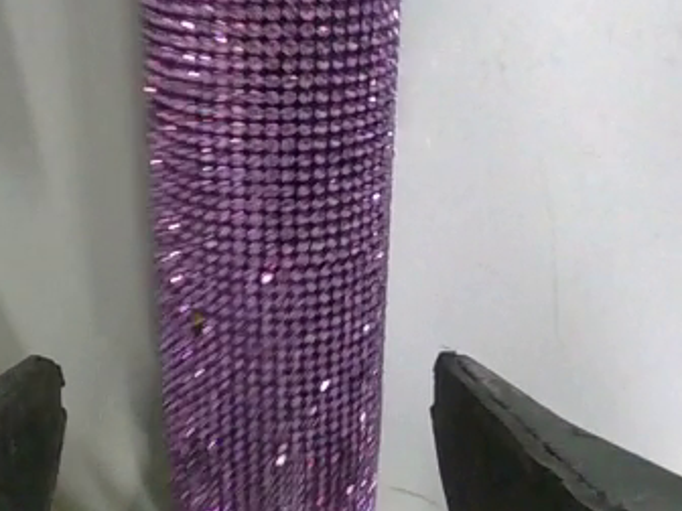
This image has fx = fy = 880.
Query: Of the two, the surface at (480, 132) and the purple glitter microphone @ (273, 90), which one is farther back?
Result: the surface at (480, 132)
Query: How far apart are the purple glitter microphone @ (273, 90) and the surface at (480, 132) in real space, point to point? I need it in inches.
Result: approx. 2.5 inches
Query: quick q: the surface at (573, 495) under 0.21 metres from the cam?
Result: yes
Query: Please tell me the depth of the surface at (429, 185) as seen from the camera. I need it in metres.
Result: approx. 0.177 metres
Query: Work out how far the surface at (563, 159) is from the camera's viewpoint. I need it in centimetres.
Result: approx. 18.1 centimetres
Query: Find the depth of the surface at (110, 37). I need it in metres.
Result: approx. 0.149 metres
